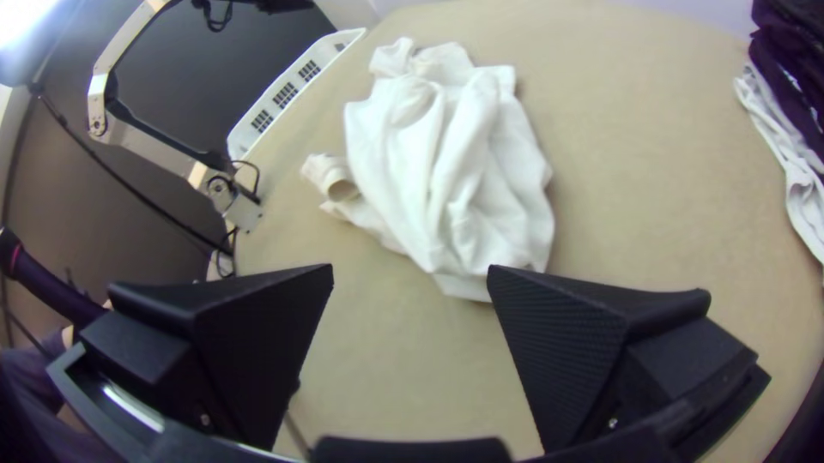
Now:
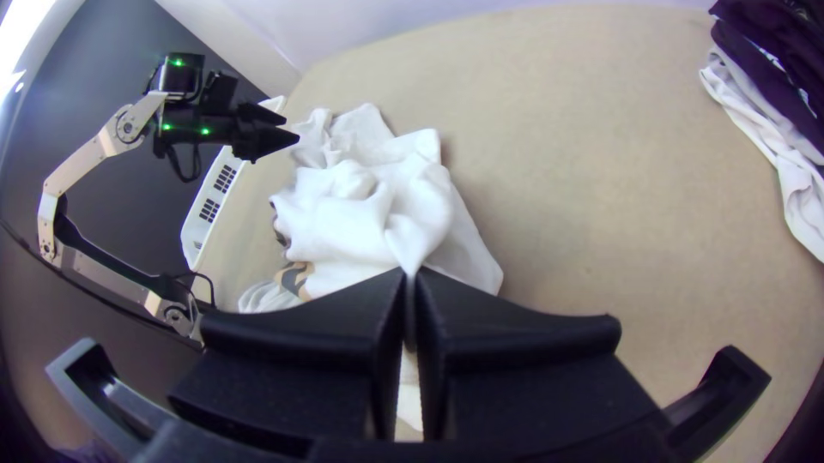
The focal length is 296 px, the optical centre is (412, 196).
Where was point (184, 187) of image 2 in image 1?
[239, 98]
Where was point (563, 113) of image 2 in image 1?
[619, 81]
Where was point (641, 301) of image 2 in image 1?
[662, 227]
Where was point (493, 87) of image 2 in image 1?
[566, 51]
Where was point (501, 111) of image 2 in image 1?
[570, 69]
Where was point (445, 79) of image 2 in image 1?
[526, 38]
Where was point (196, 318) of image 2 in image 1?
[236, 198]
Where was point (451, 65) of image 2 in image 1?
[533, 29]
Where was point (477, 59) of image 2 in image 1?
[556, 29]
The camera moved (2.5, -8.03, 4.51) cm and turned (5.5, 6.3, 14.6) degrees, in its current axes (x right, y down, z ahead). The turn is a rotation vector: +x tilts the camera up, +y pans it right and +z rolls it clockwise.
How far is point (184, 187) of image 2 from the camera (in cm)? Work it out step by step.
Match in image 1: (239, 98)
Lens distortion: too large to triangulate
Depth ≈ 114.1 cm
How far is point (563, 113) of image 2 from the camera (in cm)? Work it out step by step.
Match in image 1: (619, 81)
Lens distortion: too large to triangulate
Depth ≈ 25.7 cm
